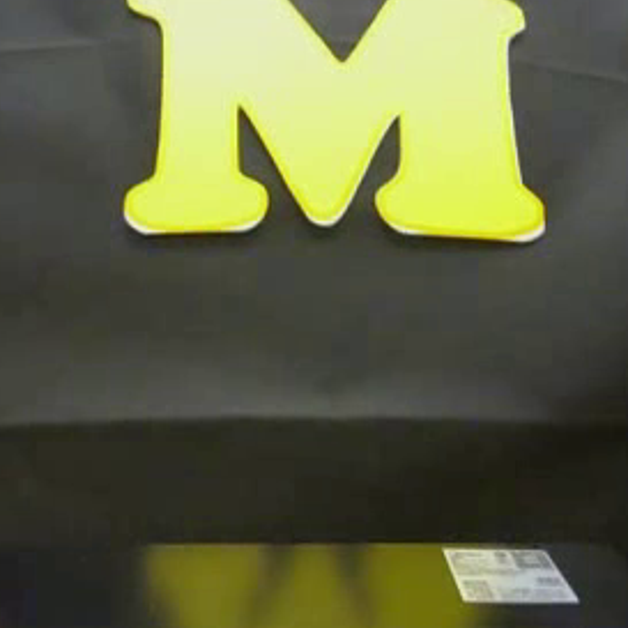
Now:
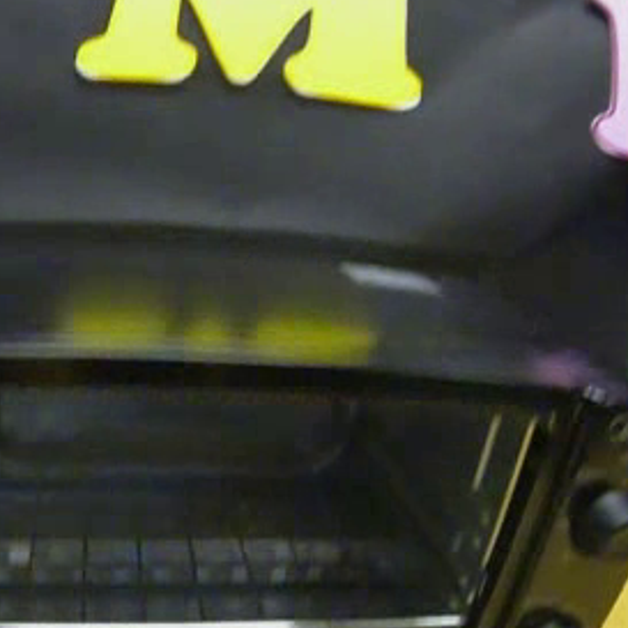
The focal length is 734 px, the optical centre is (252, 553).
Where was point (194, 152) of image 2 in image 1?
[280, 321]
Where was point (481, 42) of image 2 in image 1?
[605, 140]
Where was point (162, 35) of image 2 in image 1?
[222, 169]
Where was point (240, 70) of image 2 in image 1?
[323, 206]
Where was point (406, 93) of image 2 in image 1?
[526, 219]
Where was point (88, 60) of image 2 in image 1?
[140, 209]
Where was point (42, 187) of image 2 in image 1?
[106, 376]
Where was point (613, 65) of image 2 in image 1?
out of view
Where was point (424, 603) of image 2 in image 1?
out of view
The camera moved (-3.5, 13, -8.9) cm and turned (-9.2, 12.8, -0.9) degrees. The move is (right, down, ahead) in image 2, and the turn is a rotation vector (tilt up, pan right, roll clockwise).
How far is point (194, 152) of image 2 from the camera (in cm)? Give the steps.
Match in image 1: (280, 321)
Lens distortion: too large to triangulate
Estimated depth ≈ 56.5 cm
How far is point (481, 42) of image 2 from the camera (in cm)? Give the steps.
Match in image 1: (605, 140)
Lens distortion: too large to triangulate
Estimated depth ≈ 53.4 cm
